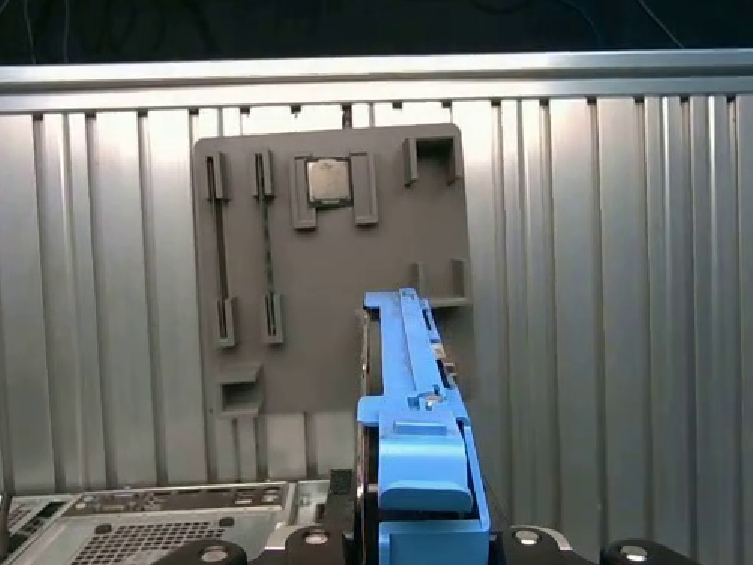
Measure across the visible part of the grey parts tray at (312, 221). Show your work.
Actual size ≈ 21.8 cm
Edge pixels: (326, 132), (342, 409)
Size in the image = √((342 − 326)² + (409 − 132)²) = 277 px
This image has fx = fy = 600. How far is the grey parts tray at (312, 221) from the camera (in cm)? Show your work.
Distance = focal length × actual size / size in the image = 600 × 21.8 / 277 = 47.2 cm
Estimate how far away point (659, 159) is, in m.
0.486
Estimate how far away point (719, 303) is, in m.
0.493
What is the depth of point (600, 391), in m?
0.489
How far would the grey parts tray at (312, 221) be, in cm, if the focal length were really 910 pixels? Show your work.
Distance = focal length × actual size / size in the image = 910 × 21.8 / 277 = 71.6 cm
